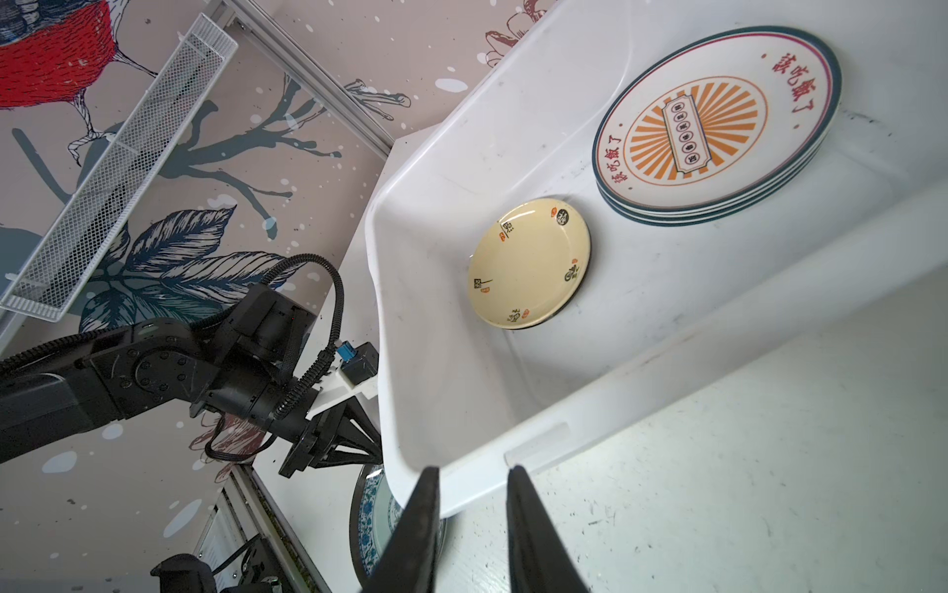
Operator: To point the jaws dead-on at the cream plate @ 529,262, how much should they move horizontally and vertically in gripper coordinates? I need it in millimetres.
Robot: The sideways and vertical offset from the gripper's axis to the cream plate @ 529,262 is 69 mm to the right and 58 mm down.
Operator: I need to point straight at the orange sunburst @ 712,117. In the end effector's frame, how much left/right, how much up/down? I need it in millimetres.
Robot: Shift 219 mm to the right and 83 mm up.
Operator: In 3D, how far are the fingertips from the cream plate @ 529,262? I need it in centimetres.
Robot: Close to 31.0 cm.
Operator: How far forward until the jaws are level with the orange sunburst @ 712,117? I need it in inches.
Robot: 10.6 in from the fingertips.
